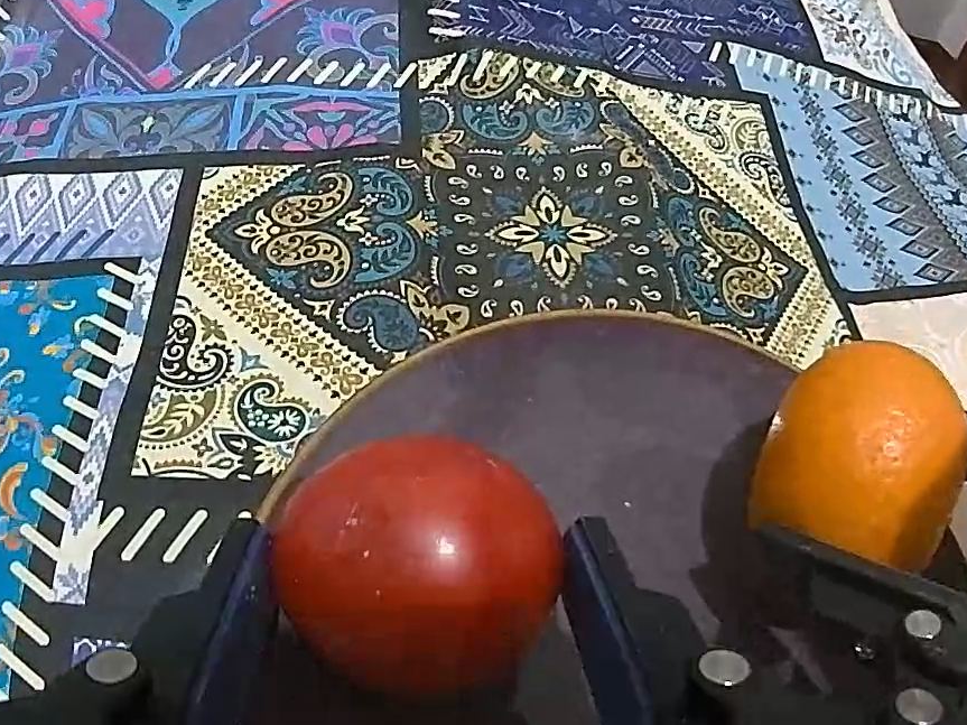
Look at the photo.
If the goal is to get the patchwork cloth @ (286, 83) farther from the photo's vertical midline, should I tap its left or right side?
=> Right.
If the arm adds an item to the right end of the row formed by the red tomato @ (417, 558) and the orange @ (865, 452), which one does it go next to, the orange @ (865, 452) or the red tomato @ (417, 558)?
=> The orange.
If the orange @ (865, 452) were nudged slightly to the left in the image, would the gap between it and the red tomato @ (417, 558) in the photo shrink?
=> Yes.
